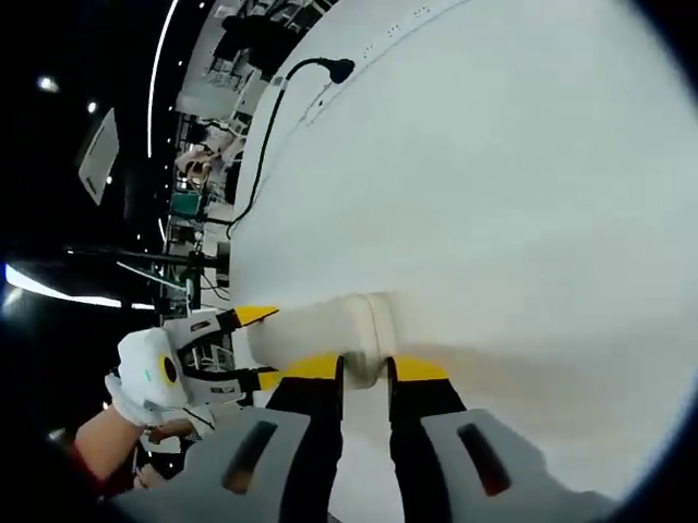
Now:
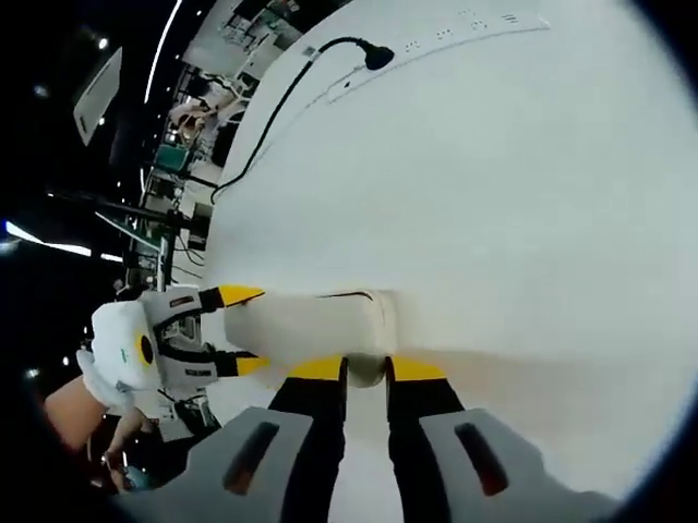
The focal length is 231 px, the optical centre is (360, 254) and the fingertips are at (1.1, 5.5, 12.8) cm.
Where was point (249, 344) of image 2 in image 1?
[268, 359]
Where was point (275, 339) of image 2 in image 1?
[289, 351]
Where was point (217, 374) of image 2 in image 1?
[241, 390]
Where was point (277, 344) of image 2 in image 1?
[291, 355]
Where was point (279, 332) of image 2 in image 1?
[292, 344]
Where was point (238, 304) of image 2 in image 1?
[255, 323]
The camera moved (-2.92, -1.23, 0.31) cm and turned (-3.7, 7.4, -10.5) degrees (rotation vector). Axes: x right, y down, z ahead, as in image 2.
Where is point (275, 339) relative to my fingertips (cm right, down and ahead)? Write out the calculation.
Same point in image 1: (289, 351)
Lens distortion: small
Corrected for the turn = (289, 351) rotated by (3.7, -7.4, 10.5) degrees = (241, 321)
Shift in x = 241 - 275 = -34 px
Pixels from centre = 241 - 360 = -119 px
Depth = (focal length * move right - pixels from centre * move ahead) / shift = (231 * (-2.92) - (-119) * 0.31) / (-34) = (-674.52 - (-36.89)) / (-34) = -637.63 / (-34) = 18.8 cm
Right of the camera: about -7.7 cm
Down from the camera: about 7.7 cm
Offset = (right, down, depth) - fingertips = (-7.7, 7.7, 18.8) - (1.1, 5.5, 12.8) = (-8.8, 2.2, 6.0) cm
If I closed now, would that point be between the fingertips? no
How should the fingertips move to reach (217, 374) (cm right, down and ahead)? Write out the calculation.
Same point in image 1: (241, 390)
Lens distortion: noticeable, but triangulation still works here
Corrected for the turn = (241, 390) rotated by (3.7, -7.4, 10.5) degrees = (182, 354)
Shift in x = 182 - 217 = -35 px
Pixels from centre = 182 - 360 = -178 px
Depth = (focal length * move right - pixels from centre * move ahead) / shift = (231 * (-2.92) - (-178) * 0.31) / (-35) = (-674.52 - (-55.18)) / (-35) = -619.34 / (-35) = 17.7 cm
Right of the camera: about -14.5 cm
Down from the camera: about 12.2 cm
Offset = (right, down, depth) - fingertips = (-14.5, 12.2, 17.7) - (1.1, 5.5, 12.8) = (-15.6, 6.7, 4.9) cm
If I closed now, would that point be between the fingertips? no
